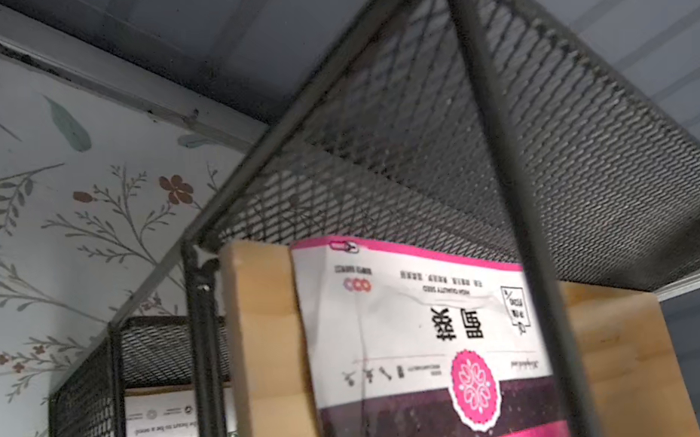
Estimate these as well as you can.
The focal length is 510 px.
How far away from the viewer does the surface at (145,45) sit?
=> 36.0 centimetres
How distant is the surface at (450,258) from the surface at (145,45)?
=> 27.0 centimetres
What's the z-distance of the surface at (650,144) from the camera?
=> 13.5 centimetres
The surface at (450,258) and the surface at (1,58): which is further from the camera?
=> the surface at (1,58)
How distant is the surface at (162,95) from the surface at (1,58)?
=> 8.4 centimetres
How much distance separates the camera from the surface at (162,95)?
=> 36.2 centimetres
